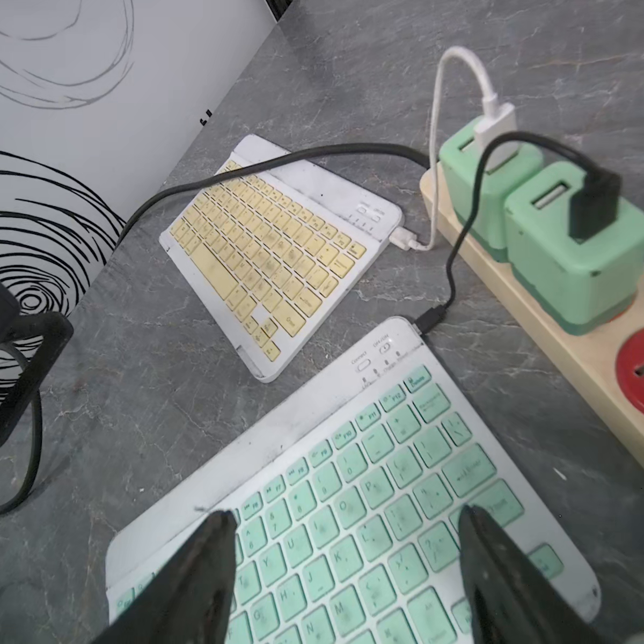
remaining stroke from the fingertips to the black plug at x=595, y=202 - 4.0 cm
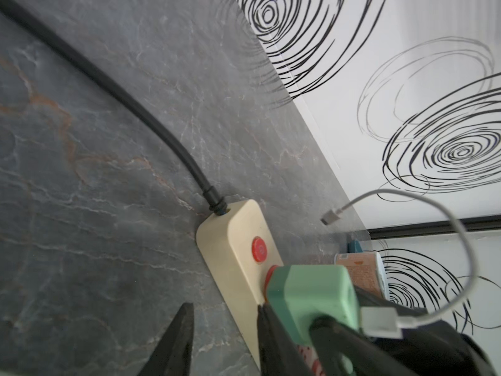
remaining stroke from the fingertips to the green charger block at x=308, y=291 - 1.7 cm
